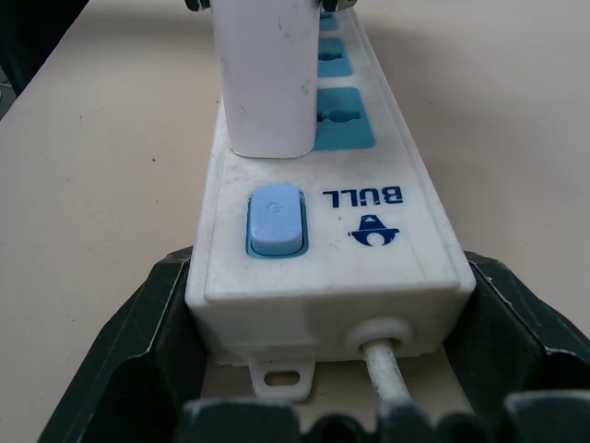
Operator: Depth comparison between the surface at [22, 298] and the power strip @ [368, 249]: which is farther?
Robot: The surface at [22, 298]
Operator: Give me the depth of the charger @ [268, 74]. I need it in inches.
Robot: 3.1 inches
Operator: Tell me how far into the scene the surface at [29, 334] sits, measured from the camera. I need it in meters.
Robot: 0.094 meters
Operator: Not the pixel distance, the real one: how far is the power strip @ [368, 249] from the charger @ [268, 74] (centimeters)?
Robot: 4.4 centimeters
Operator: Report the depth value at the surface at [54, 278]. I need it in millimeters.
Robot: 106 millimeters
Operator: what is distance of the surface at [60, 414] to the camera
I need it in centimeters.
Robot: 5.4 centimeters
